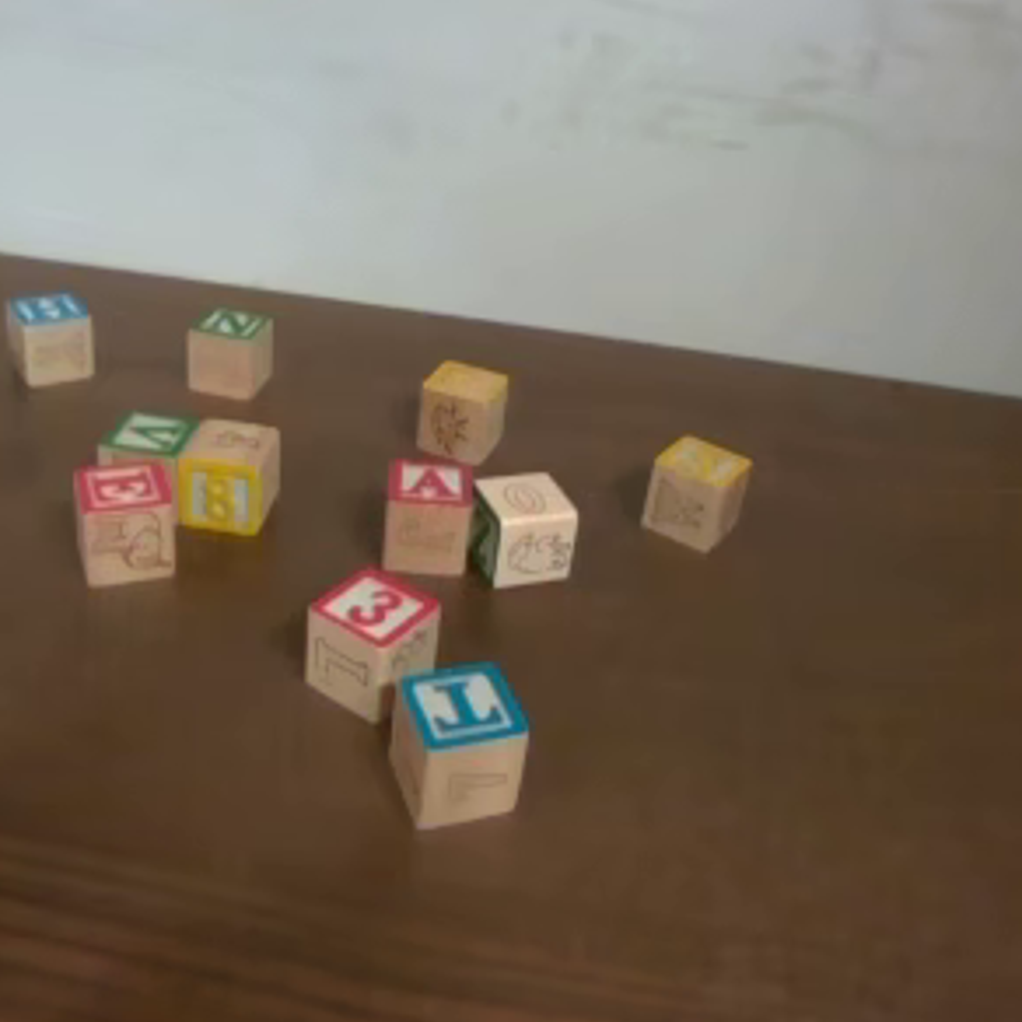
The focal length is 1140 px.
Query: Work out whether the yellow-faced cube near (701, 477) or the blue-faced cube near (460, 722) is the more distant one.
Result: The yellow-faced cube.
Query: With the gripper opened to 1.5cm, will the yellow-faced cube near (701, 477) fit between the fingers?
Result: no
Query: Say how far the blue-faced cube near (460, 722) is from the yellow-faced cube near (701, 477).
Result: Just about 6.9in.
